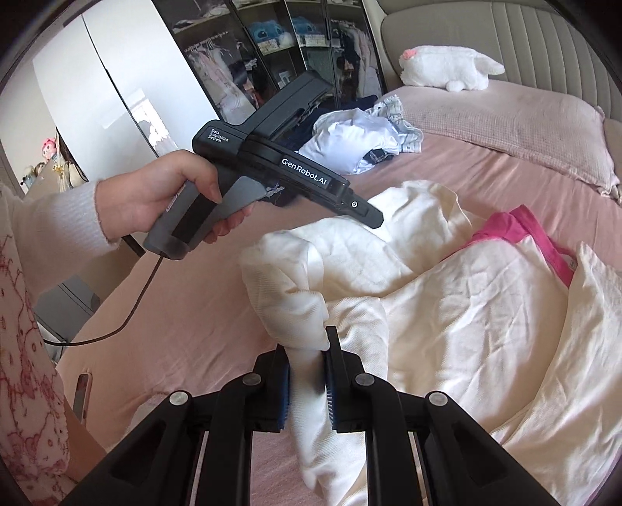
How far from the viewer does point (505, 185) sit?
195 mm

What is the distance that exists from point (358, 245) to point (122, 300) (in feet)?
1.568

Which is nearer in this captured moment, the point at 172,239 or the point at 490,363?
the point at 490,363

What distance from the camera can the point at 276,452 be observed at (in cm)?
13.5

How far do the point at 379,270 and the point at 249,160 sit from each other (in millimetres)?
123

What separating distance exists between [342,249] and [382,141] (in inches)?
9.76

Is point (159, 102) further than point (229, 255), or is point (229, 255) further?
point (159, 102)

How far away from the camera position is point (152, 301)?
0.329 metres

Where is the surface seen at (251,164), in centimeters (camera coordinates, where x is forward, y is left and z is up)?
(14.9, 4.0, 6.9)

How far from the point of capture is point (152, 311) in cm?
31.2

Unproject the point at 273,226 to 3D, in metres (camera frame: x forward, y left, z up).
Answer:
(0.334, 0.052, 0.056)

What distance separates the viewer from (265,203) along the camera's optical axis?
1.283 ft

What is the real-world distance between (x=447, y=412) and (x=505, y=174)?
29.7 centimetres

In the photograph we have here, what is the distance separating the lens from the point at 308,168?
0.152 metres

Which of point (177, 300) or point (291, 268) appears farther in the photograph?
point (177, 300)

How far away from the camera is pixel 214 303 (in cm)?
26.8

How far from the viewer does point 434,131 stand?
1.130 feet
